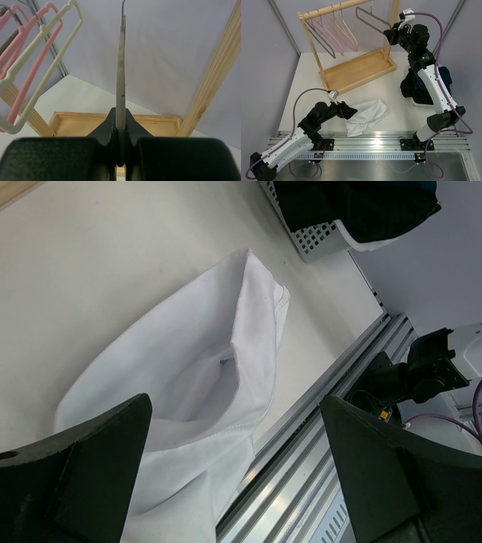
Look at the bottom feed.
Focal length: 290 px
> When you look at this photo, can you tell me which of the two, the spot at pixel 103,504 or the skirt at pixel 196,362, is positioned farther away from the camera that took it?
The skirt at pixel 196,362 is farther.
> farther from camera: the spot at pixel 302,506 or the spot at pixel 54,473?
I'd go with the spot at pixel 302,506.
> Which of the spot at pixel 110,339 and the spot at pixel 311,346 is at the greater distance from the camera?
The spot at pixel 311,346 is further away.
